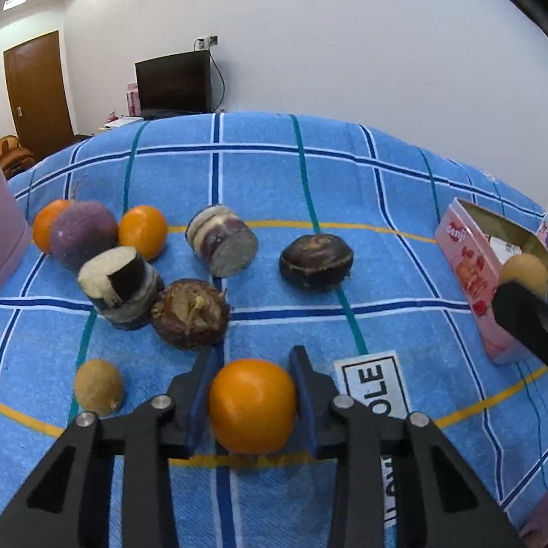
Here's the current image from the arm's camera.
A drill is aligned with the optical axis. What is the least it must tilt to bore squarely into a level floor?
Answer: 43°
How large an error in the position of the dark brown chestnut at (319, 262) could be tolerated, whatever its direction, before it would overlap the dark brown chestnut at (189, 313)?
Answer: 4.1 centimetres
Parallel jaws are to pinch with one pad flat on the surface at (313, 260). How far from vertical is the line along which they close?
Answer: 19°
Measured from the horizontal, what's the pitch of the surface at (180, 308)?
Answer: 15°
